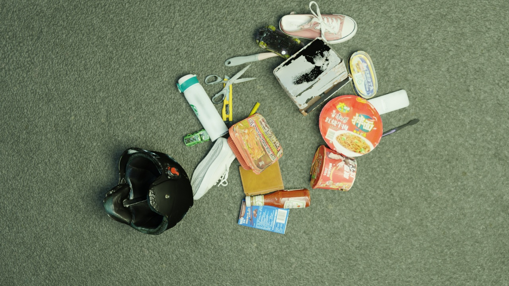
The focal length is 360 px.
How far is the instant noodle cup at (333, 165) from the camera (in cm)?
112.0
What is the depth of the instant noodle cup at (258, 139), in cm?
112.8
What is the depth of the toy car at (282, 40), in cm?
110.5
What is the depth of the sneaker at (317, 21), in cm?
109.3
